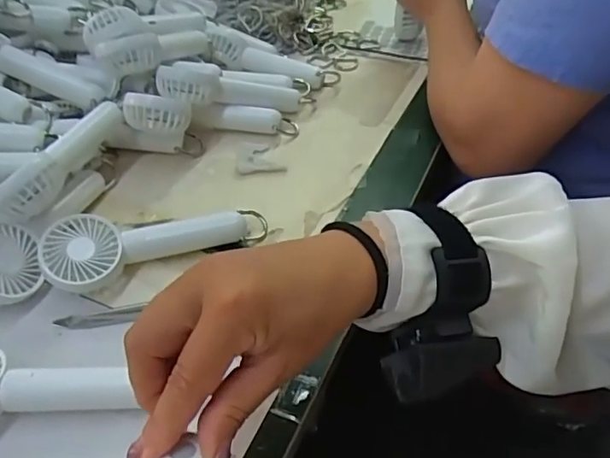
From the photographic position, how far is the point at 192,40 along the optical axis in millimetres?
585

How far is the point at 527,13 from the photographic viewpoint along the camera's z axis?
0.391 meters

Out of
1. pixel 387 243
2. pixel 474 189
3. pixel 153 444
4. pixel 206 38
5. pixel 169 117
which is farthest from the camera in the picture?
pixel 206 38

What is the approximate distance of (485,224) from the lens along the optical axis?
0.298 meters

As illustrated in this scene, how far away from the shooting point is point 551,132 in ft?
1.403

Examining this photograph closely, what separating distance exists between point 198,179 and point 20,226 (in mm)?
158

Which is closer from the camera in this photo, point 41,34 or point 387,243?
point 387,243

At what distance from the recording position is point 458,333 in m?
0.302

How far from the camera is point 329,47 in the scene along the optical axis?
0.675m

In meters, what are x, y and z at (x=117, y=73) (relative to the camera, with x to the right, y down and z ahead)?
(-0.172, -0.142, 0.496)

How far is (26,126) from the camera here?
45.4 centimetres

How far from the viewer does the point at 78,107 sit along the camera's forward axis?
0.504 metres

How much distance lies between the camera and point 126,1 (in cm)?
67.4

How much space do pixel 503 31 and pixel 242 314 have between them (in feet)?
1.025

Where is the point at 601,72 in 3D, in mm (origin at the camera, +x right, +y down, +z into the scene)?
(207, -110, 379)

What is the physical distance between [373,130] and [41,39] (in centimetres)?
34.0

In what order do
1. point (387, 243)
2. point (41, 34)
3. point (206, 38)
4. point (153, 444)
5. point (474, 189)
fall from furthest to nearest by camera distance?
point (206, 38) → point (41, 34) → point (474, 189) → point (387, 243) → point (153, 444)

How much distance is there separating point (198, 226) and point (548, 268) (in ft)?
0.821

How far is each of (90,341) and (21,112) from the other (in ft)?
0.714

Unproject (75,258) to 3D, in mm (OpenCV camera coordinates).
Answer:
(-162, 21, 382)

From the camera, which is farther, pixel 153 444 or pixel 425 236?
pixel 425 236

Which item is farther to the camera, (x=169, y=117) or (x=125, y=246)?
(x=169, y=117)

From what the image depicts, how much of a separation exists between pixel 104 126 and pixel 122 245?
140 millimetres
